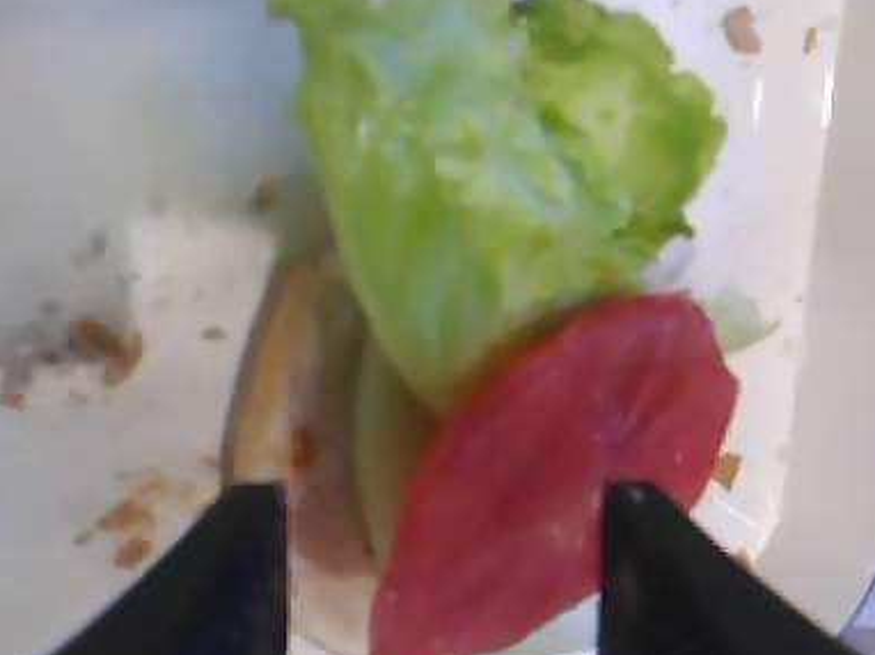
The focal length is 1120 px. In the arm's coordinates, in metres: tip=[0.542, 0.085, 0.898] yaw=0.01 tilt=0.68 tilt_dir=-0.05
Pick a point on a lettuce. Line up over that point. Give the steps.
Lettuce: pixel (514, 152)
Where the gripper would land: (192, 377)
Gap right in the image ≈ 0.021 m
Gap up in the image ≈ 0.039 m
Image right, in the arm's axes = (cos(yaw), sin(yaw)) = (cos(0.01), sin(0.01)) = (1.000, 0.010)
Image up, in the arm's axes = (-sin(yaw), cos(yaw)) = (-0.010, 1.000)
Move = gap right · image right + gap up · image up = 0.021 · (1.000, 0.010) + 0.039 · (-0.010, 1.000) = (0.021, 0.039) m
Target = tip + move = (0.542, 0.085) + (0.021, 0.039) = (0.563, 0.124) m
Length of the move = √(0.021² + 0.039²) = 0.044 m
Already lined up (within 0.02 m)? 0.044 ≥ 0.02, so no
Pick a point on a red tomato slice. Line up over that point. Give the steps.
Red tomato slice: pixel (621, 397)
Where the gripper would land: (192, 377)
Gap right in the image ≈ 0.050 m
Gap up in the image ≈ -0.004 m
Image right, in the arm's axes = (cos(yaw), sin(yaw)) = (cos(0.01), sin(0.01)) = (1.000, 0.010)
Image up, in the arm's axes = (-sin(yaw), cos(yaw)) = (-0.010, 1.000)
Move = gap right · image right + gap up · image up = 0.050 · (1.000, 0.010) + (-0.004) · (-0.010, 1.000) = (0.050, -0.004) m
Target = tip + move = (0.542, 0.085) + (0.050, -0.004) = (0.592, 0.081) m
Length of the move = √(0.050² + (-0.004)²) = 0.050 m
Already lined up (within 0.02 m)? 0.050 ≥ 0.02, so no
